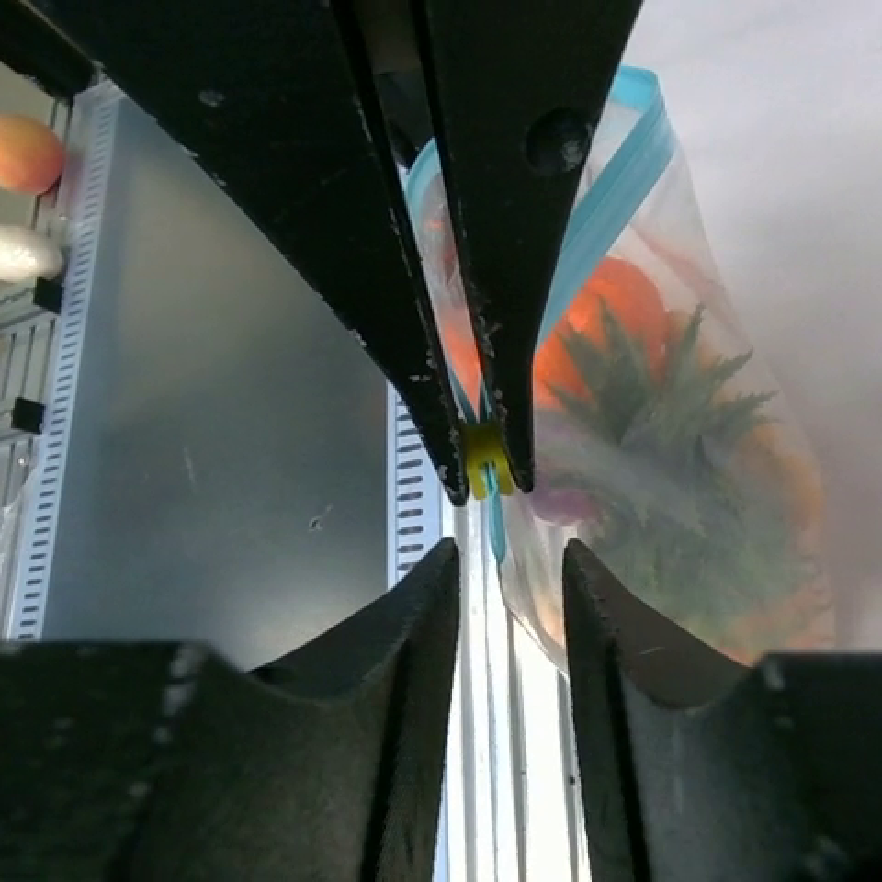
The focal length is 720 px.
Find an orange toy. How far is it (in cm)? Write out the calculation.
Pixel: (17, 151)
Opposite edges: (8, 190), (23, 116)
Apparent size = sqrt((23 - 8)^2 + (190 - 116)^2) = 76 px
Physical size: about 7.1 cm
Distance = focal length * physical size / apparent size = 720 * 7.1 / 76 = 67.3 cm
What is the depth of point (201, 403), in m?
0.556
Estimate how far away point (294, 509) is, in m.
0.494
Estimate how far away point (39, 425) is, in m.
0.635
